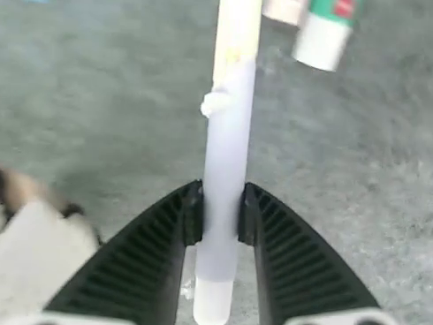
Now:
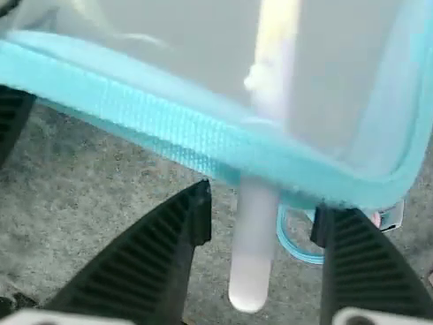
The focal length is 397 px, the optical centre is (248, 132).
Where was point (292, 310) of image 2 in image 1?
[110, 121]
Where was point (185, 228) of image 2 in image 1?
on the gripper
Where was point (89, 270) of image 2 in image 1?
on the gripper
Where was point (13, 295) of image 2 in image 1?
out of view
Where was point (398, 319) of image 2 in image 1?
on the gripper
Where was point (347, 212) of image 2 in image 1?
on the gripper
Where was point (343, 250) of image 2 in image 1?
on the gripper
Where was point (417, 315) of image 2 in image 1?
on the gripper
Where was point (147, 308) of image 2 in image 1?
on the gripper
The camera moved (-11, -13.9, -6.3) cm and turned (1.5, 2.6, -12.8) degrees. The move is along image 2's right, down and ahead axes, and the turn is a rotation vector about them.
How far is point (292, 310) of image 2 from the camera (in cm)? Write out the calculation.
In image 1: (110, 121)
Lens distortion: small
With the camera's turn undone = (110, 121) rotated by (-1.5, -2.6, 12.8) degrees = (95, 98)
Shift in y = 98 − 310 = -212 px
Pixels from centre = 98 − 132 = -34 px
Depth = (focal length × move down − pixels from centre × move ahead) / shift = (397 × (-13.9) − (-34) × (-6.3)) / (-212) = (-5518.3 − 214.2) / (-212) = -5732.5 / (-212) = 27.0 cm
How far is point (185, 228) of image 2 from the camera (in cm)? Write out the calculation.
In image 1: it moves with the camera, so can't triangulate
Estimated depth ≈ 10.8 cm
